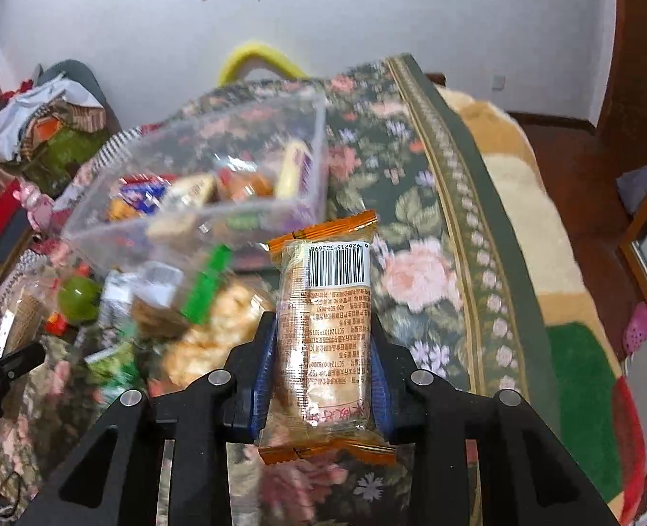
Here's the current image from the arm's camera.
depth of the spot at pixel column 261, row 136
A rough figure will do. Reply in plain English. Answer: Looking through the camera, the spot at pixel column 261, row 136 is about 30 cm away.
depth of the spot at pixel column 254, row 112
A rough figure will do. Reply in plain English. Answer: Looking through the camera, the spot at pixel column 254, row 112 is about 27 cm away.
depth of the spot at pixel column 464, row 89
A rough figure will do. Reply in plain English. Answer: Looking through the camera, the spot at pixel column 464, row 89 is about 126 cm away.
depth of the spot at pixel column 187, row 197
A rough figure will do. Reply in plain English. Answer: Looking through the camera, the spot at pixel column 187, row 197 is about 25 cm away.
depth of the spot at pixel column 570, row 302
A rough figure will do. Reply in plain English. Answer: Looking through the camera, the spot at pixel column 570, row 302 is about 18 cm away.
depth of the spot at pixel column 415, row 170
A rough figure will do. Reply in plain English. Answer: Looking through the camera, the spot at pixel column 415, row 170 is about 27 cm away.
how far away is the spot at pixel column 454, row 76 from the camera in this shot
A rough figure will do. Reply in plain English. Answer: Judging by eye, the spot at pixel column 454, row 76 is 121 cm from the camera.
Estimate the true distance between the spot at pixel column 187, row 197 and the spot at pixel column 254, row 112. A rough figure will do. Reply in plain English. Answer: A straight line from the spot at pixel column 187, row 197 to the spot at pixel column 254, row 112 would be 11 cm long.
